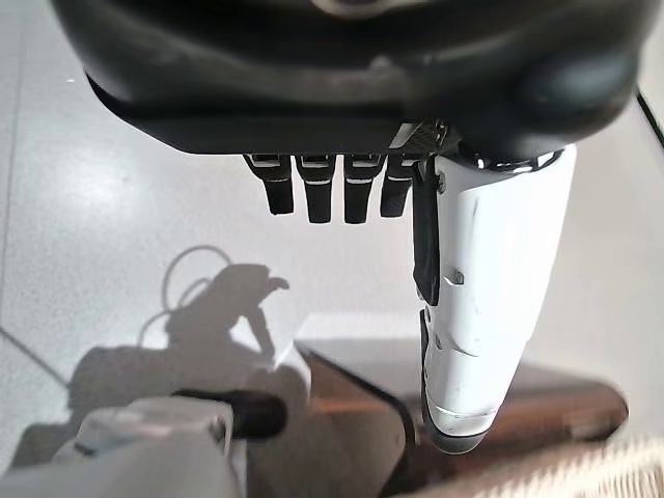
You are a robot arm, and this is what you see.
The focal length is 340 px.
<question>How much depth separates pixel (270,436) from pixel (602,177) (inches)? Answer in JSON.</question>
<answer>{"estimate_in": 11.0}</answer>
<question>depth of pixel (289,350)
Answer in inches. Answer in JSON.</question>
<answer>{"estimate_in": 22.5}</answer>
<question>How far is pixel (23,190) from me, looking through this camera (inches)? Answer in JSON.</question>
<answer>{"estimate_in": 20.1}</answer>
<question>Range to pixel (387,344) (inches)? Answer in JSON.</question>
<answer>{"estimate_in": 24.6}</answer>
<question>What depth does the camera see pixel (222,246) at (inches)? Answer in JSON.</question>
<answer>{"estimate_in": 22.7}</answer>
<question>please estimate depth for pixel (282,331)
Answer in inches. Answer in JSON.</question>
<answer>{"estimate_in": 22.7}</answer>
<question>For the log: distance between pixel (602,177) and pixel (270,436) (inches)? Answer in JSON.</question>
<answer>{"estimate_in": 36.1}</answer>
